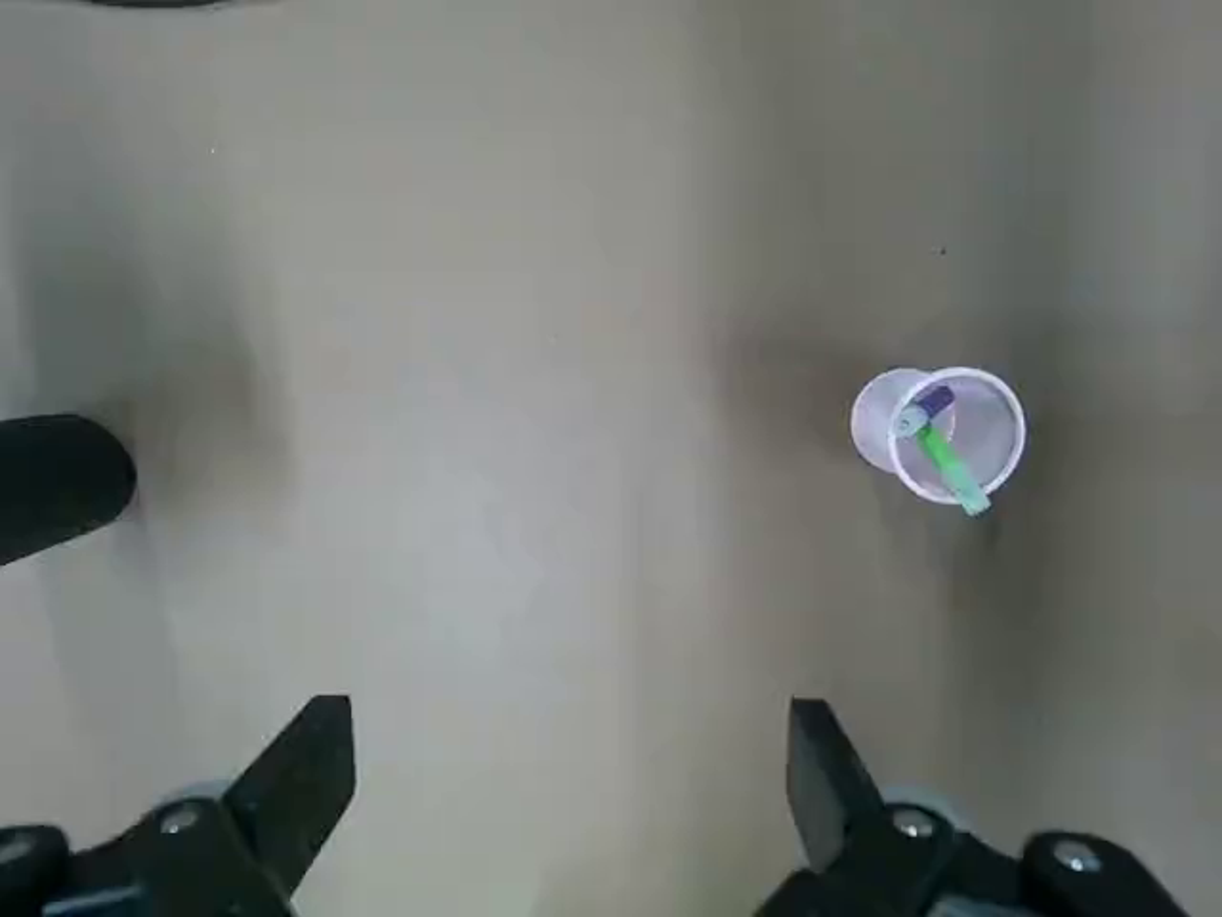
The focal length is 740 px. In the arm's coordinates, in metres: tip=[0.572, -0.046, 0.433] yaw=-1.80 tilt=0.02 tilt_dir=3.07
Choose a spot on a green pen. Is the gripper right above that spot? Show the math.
Green pen: at (953, 469)
Going straight down, the gripper lands at: (611, 451)
Gap right in the picture ≈ 0.229 m
Gap up in the picture ≈ -0.001 m
Picture right, in the arm's axes = (cos(yaw), sin(yaw)) = (cos(-1.80), sin(-1.80)) = (-0.227, -0.974)
Picture up, in the arm's axes = (-sin(yaw), cos(yaw)) = (0.974, -0.227)
Move = gap right × picture right + gap up × picture up = 0.229 × (-0.227, -0.974) + (-0.001) × (0.974, -0.227) = (-0.053, -0.223) m
Goal = tip + move = (0.572, -0.046) + (-0.053, -0.223) = (0.519, -0.269) m
Distance to move = √((-0.053)² + (-0.223)²) = 0.229 m
Lined up (within 0.02 m)? 0.229 ≥ 0.02, so no
